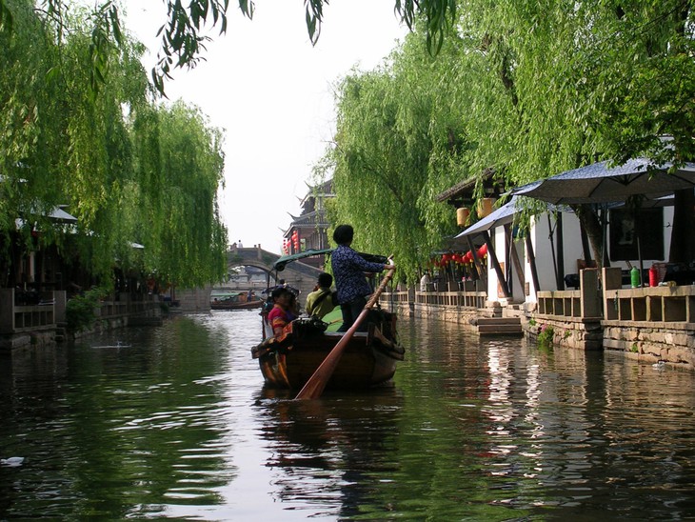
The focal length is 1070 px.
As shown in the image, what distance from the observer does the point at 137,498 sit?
20.0 ft

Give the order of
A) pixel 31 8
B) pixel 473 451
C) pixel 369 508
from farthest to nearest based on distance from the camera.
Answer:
pixel 31 8
pixel 473 451
pixel 369 508

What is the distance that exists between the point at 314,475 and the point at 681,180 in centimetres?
1107

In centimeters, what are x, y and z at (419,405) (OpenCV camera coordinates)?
(71, 143, 1059)

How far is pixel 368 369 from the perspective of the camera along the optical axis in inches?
465

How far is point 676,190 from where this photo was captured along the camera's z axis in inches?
687

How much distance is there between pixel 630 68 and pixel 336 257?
4.55m

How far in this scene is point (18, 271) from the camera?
2627 centimetres

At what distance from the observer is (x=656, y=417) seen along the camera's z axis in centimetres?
908

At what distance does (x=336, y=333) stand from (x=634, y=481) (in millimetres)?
5845

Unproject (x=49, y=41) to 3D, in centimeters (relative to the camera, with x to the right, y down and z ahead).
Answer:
(-416, -306, 1492)

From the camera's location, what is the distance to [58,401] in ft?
38.5

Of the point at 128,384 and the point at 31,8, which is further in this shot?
the point at 31,8

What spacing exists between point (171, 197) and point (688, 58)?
23201 millimetres

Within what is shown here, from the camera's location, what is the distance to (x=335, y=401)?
35.9ft

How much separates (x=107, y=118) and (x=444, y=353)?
8.74 metres

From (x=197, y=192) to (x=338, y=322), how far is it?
23.7 m

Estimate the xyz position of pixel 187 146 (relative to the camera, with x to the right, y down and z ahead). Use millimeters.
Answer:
(-5245, -3751, 34969)

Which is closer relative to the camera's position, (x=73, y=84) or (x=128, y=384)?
(x=128, y=384)

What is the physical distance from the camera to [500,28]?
18641 millimetres

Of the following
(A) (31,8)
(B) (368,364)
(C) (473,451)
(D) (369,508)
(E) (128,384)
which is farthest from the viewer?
(A) (31,8)

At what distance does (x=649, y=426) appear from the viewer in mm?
8562

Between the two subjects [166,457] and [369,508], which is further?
[166,457]
